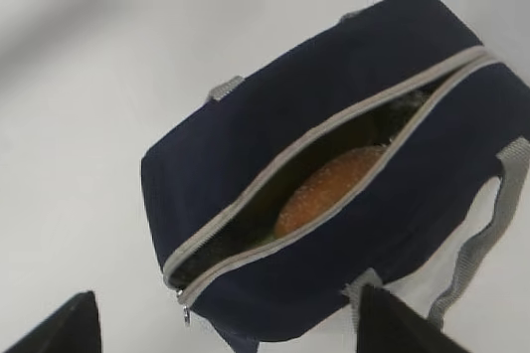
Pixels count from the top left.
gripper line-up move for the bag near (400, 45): 10.5 cm to the right, 4.8 cm up
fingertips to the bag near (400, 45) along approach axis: 20.2 cm
